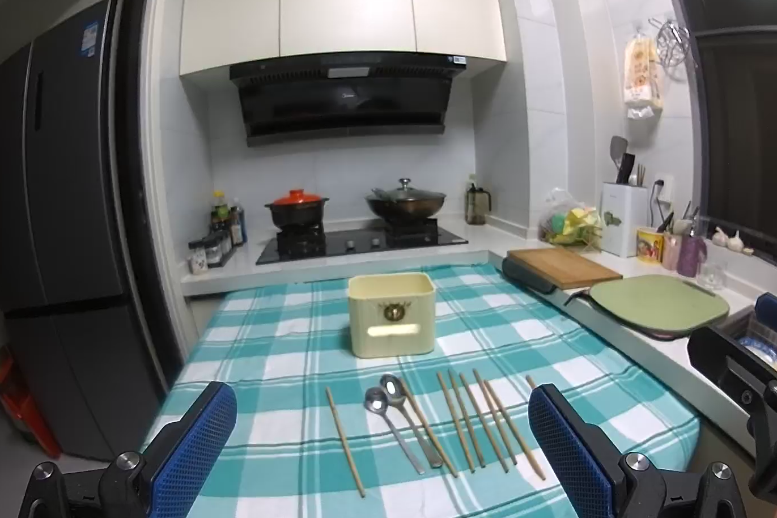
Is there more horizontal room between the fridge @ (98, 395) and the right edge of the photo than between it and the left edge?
Yes.

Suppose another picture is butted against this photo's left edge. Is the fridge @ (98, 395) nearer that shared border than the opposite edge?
Yes.

